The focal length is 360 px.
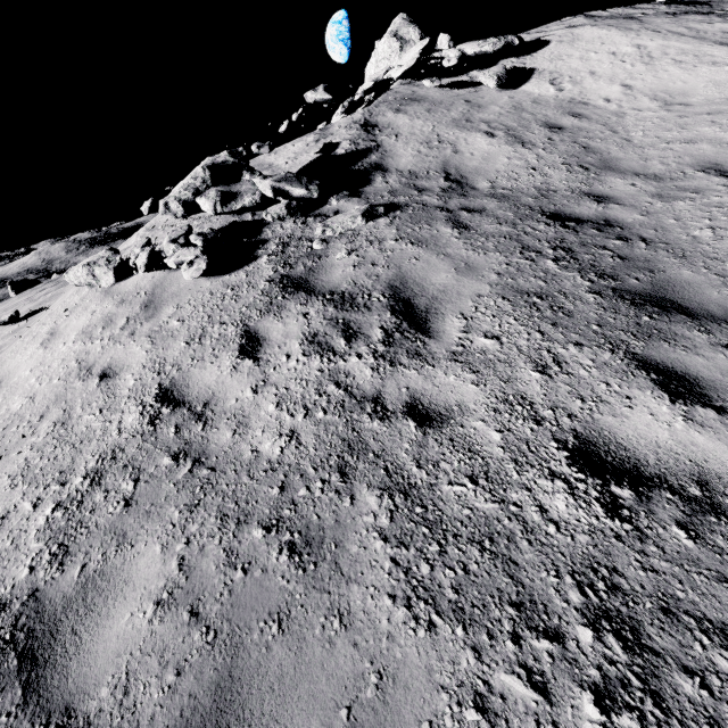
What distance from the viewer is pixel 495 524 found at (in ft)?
7.99

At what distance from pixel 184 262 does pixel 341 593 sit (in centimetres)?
548

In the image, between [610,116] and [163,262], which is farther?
[610,116]

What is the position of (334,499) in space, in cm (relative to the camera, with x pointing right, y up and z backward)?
(-22, -104, -278)

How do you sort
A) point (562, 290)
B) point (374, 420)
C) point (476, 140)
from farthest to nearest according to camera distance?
point (476, 140) → point (562, 290) → point (374, 420)

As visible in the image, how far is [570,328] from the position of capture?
11.6ft

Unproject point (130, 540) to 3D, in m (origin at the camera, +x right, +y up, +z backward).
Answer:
(-1.80, -1.36, -2.80)

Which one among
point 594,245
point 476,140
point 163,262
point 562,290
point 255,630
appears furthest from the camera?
point 476,140

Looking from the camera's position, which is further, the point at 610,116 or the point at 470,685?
the point at 610,116

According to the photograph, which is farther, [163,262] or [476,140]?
[476,140]

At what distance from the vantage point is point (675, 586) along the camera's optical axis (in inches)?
79.0

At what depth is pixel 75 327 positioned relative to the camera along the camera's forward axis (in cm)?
597

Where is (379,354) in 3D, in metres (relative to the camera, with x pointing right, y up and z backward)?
(0.16, 0.10, -3.81)

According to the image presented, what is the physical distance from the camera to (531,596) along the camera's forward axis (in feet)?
6.82

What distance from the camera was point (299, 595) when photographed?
7.50 feet

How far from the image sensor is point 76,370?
5.02 m

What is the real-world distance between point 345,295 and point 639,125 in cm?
782

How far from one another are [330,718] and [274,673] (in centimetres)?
37

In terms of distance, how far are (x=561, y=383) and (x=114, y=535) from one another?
384 cm

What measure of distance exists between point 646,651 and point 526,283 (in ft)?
11.1

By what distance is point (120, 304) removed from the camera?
6027 millimetres

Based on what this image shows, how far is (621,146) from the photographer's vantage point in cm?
706

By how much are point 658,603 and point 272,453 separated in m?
2.77
